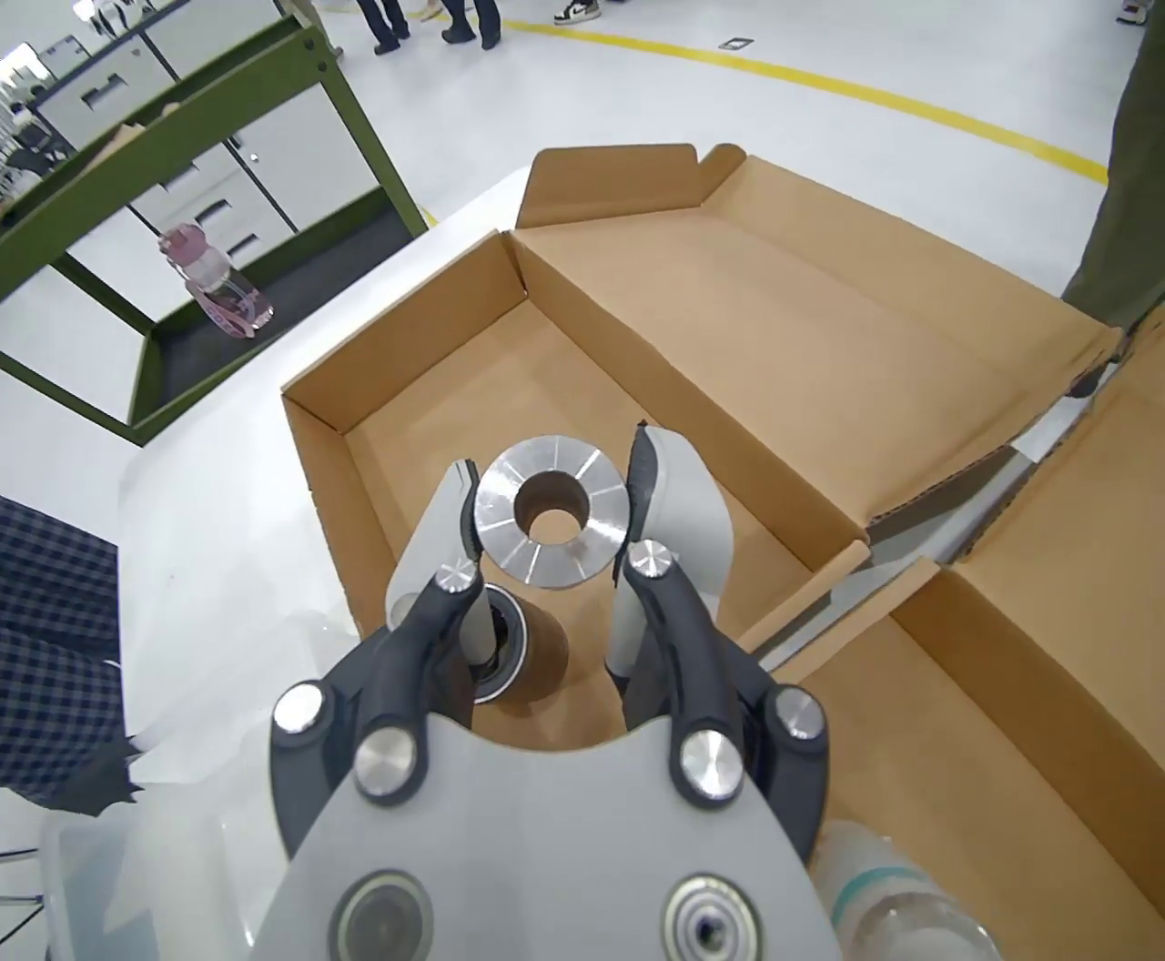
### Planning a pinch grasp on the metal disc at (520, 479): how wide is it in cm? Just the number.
3.8

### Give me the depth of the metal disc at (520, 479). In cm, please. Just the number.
10.9

